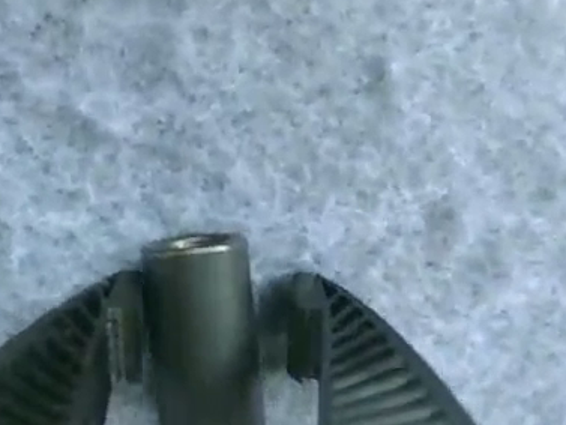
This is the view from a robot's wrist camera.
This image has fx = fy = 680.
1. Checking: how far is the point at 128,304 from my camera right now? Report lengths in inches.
4.3 in
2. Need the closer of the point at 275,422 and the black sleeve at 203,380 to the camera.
the black sleeve at 203,380
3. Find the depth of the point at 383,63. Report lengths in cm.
12.7 cm
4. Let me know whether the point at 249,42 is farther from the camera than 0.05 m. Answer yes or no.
yes
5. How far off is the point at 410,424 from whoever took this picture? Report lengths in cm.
9.0 cm
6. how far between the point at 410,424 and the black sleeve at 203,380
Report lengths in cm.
3.4 cm
